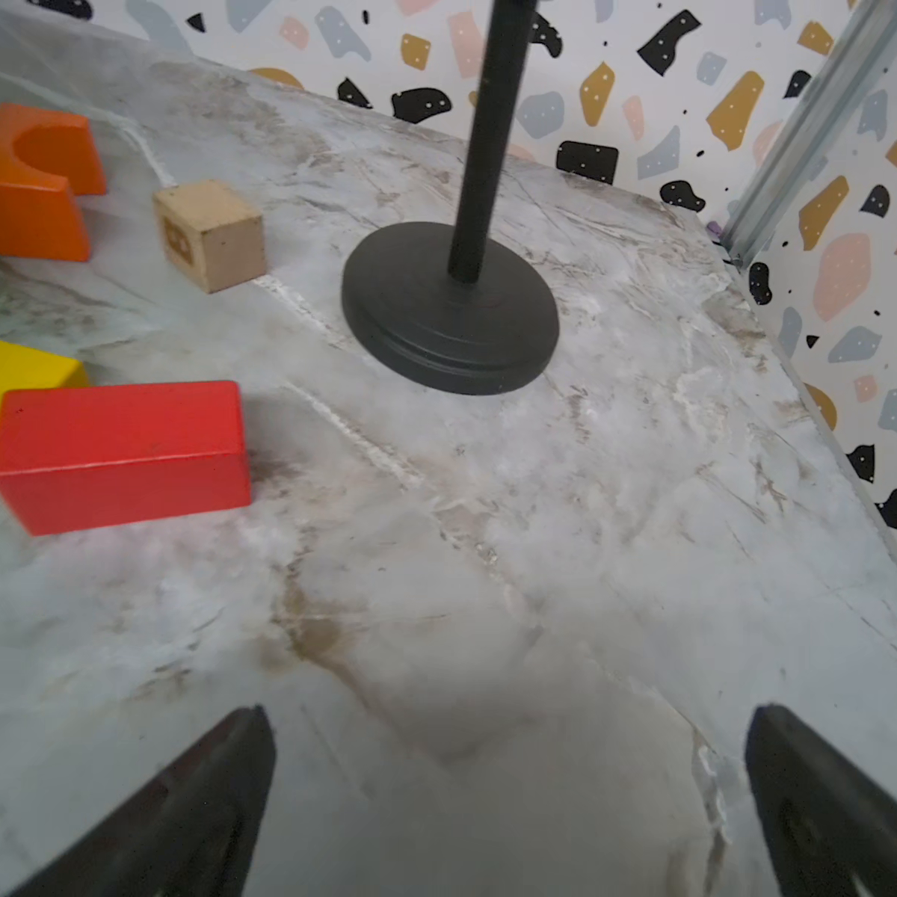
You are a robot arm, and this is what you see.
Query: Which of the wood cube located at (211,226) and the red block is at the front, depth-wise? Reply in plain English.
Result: The red block.
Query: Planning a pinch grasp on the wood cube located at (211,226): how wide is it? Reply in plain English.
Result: Probably around 43 millimeters.
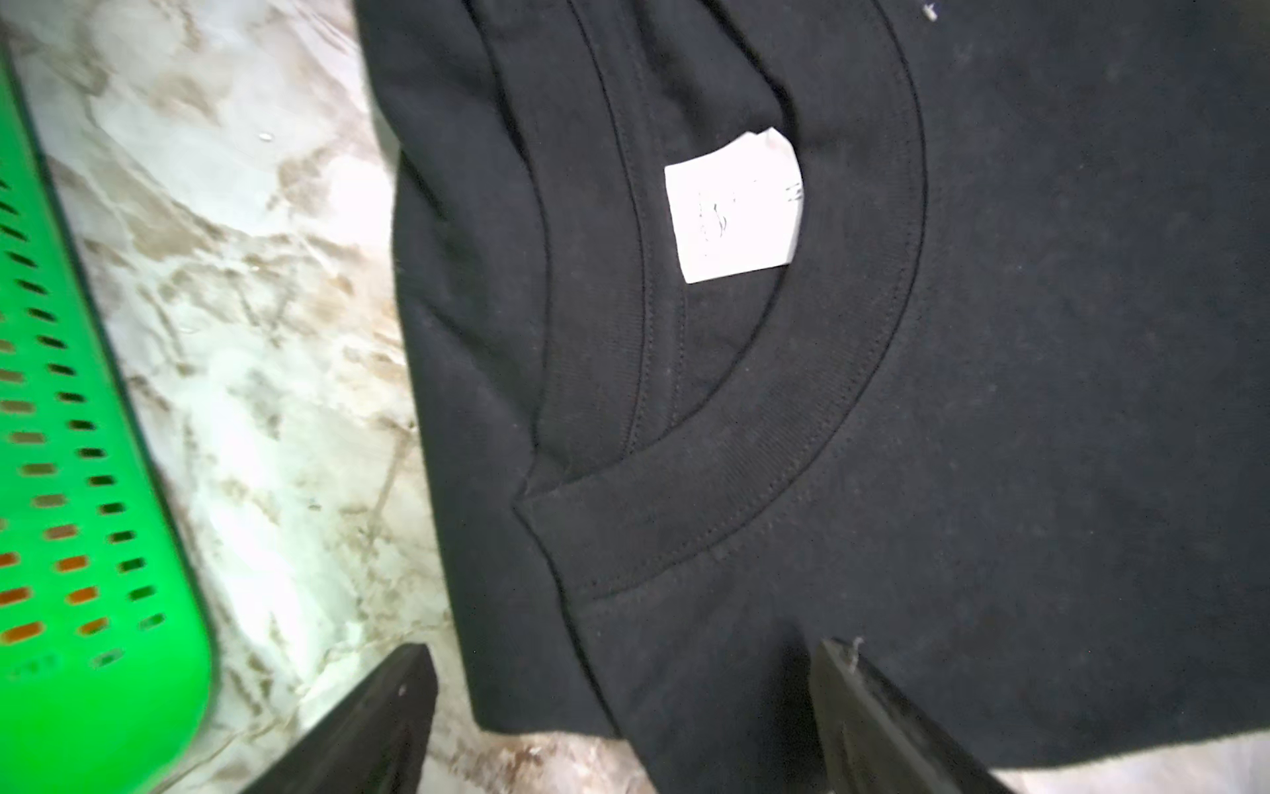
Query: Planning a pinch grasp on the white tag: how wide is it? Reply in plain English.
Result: Probably around 35 millimeters.
